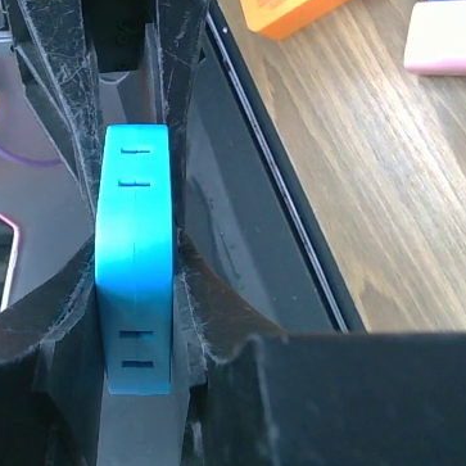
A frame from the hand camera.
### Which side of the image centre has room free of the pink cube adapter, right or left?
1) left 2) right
1

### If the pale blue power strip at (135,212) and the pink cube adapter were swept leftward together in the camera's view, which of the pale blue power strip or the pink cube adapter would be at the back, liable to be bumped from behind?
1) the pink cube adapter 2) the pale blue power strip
1

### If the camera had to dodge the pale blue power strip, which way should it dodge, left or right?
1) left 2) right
2

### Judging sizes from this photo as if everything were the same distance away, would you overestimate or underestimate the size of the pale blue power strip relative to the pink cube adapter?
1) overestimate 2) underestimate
1

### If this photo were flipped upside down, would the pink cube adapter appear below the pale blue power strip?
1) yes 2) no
1

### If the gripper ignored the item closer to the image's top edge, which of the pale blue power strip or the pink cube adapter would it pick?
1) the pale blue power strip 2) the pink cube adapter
1

